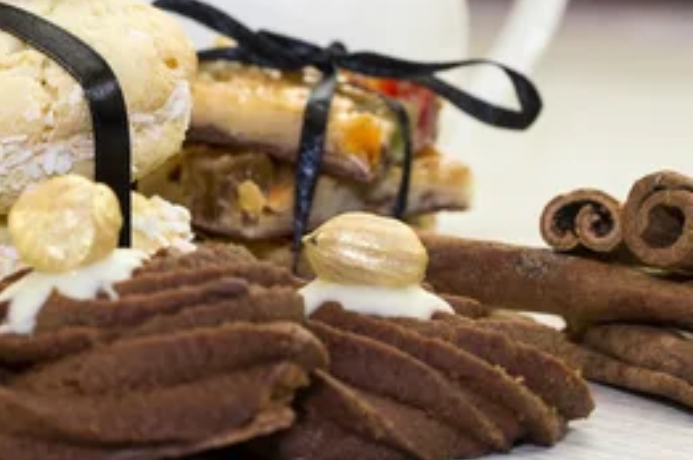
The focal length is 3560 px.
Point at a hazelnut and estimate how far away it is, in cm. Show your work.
Position in the image: (366, 252)
Opposite edges: (302, 247), (427, 257)
Apparent size = sqrt((427 - 302)^2 + (257 - 247)^2) = 125 px
Actual size ≈ 1.6 cm
Depth = focal length * actual size / apparent size = 3560 * 1.6 / 125 = 45.6 cm
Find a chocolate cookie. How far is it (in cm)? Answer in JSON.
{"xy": [104, 376], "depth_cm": 42.5}
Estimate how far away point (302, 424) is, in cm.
43.9
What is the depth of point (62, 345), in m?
0.429
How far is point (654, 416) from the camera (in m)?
0.467
